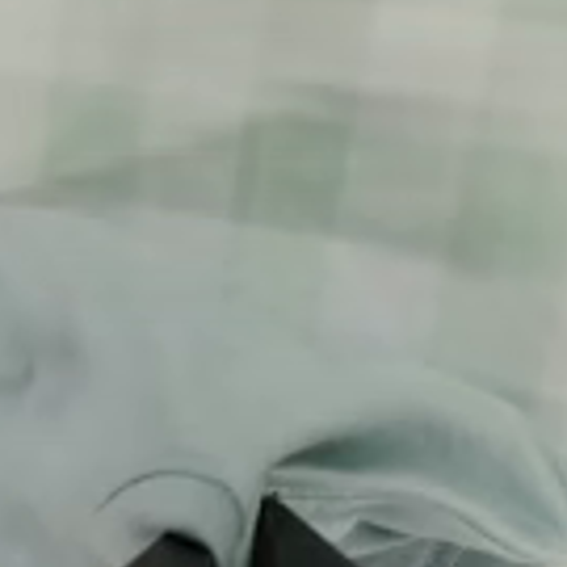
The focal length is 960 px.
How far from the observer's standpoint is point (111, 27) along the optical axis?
352 millimetres

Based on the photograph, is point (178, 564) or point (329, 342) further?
point (329, 342)

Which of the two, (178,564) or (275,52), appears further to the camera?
(275,52)

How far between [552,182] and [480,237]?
28mm

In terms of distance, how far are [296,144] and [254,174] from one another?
1.9cm

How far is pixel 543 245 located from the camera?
326mm

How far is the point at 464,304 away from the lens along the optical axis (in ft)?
1.098

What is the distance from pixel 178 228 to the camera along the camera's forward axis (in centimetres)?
35.9

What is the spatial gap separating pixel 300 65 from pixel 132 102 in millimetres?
64

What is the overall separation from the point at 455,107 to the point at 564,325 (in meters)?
0.081

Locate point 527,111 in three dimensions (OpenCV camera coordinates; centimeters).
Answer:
(7.9, -5.6, 32.2)

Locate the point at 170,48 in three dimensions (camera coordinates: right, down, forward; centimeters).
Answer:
(-4.1, -8.4, 34.9)

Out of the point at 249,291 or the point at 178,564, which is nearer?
the point at 178,564

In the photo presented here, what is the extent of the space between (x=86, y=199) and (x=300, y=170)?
0.083 meters

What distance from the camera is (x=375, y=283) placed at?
0.342m

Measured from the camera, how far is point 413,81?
331 mm

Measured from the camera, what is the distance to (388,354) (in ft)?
1.124

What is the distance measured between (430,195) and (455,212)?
10 mm

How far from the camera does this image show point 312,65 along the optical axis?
339 millimetres

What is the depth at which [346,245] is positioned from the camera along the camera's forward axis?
13.51 inches

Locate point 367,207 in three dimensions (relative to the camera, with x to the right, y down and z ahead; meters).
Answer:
(0.029, -0.026, 0.339)
